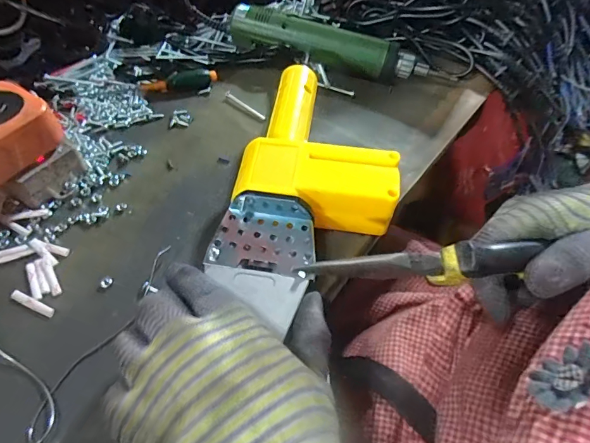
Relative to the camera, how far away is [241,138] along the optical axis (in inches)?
14.39

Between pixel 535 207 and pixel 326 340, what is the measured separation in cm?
15.3

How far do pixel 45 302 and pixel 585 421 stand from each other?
0.291 meters

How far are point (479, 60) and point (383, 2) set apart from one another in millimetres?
136

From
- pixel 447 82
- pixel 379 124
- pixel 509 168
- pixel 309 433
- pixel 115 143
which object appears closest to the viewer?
pixel 309 433

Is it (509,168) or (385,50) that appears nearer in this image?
(385,50)

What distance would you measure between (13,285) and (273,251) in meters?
0.168

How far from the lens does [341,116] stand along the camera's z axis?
0.394m

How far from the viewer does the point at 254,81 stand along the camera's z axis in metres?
0.426

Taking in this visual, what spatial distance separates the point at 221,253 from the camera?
252mm

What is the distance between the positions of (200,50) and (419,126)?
0.259m

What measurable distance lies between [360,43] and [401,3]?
0.106m

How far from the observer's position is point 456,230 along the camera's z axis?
0.974m

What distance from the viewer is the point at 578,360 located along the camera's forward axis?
0.182 meters

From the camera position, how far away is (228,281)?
0.243 meters

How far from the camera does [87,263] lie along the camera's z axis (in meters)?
0.271

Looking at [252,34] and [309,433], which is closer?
[309,433]

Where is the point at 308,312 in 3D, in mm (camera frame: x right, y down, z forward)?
(8, 54, 231)

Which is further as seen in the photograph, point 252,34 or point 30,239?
point 252,34

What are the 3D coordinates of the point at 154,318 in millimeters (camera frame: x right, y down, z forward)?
(-68, 47, 190)

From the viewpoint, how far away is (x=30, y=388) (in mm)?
215

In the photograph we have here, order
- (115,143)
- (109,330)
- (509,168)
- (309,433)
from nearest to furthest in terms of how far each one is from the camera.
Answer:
(309,433) → (109,330) → (115,143) → (509,168)

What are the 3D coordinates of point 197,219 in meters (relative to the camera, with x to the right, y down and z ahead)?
(-0.075, -0.001, 0.303)
